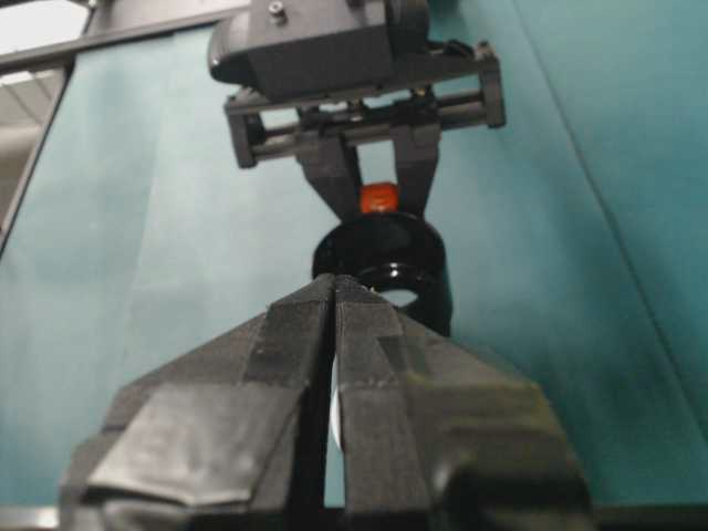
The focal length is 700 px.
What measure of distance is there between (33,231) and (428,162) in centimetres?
37.4

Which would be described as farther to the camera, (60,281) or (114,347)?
(60,281)

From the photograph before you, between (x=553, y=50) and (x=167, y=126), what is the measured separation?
0.356 meters

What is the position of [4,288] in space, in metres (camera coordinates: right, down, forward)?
(-0.278, -0.007, 0.525)

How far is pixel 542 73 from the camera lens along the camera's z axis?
1.950ft

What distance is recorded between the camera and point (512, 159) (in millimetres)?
527

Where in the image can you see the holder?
(383, 260)

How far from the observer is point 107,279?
514mm

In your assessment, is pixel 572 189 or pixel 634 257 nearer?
pixel 634 257

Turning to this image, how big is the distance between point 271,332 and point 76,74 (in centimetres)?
74.7

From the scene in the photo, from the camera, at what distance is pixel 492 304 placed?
439 millimetres

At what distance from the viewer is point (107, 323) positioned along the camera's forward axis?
48.4 centimetres

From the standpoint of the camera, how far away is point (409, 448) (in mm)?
63

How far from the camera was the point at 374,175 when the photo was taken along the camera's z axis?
54.2 centimetres

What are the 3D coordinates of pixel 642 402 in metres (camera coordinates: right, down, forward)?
(0.151, 0.057, 0.379)

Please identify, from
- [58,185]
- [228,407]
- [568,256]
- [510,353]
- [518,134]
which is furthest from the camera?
[58,185]

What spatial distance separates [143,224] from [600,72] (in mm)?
399

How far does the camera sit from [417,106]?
13.28 inches
